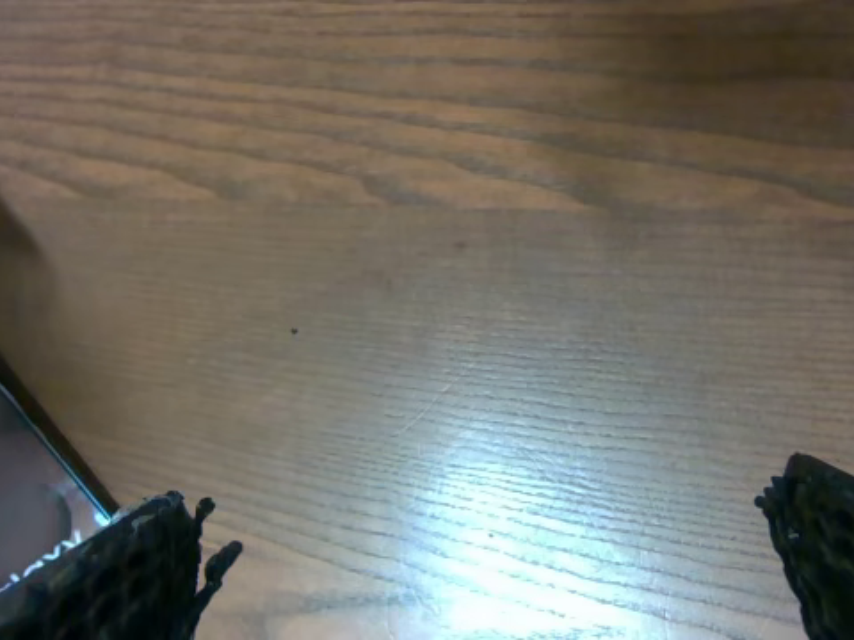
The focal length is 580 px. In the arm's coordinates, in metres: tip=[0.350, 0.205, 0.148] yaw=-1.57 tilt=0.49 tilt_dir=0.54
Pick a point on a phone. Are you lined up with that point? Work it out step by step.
Phone: pixel (4, 498)
Spot straight below the gripper: (563, 397)
Offset right in the image: about -0.305 m
Offset up in the image: about -0.070 m
Image right, in the arm's axes = (cos(yaw), sin(yaw)) = (cos(-1.57), sin(-1.57)) = (0.001, -1.000)
Image up, in the arm's axes = (-sin(yaw), cos(yaw)) = (1.000, 0.001)
Move = offset right * image right + offset up * image up = -0.305 * (0.001, -1.000) + (-0.070) * (1.000, 0.001) = (-0.070, 0.305) m
Target = tip + move = (0.350, 0.205) + (-0.070, 0.305) = (0.280, 0.510) m
Length of the move = sqrt((-0.070)^2 + 0.305^2) = 0.313 m
Lined up (within 0.02 m)? 0.313 >= 0.02, so no
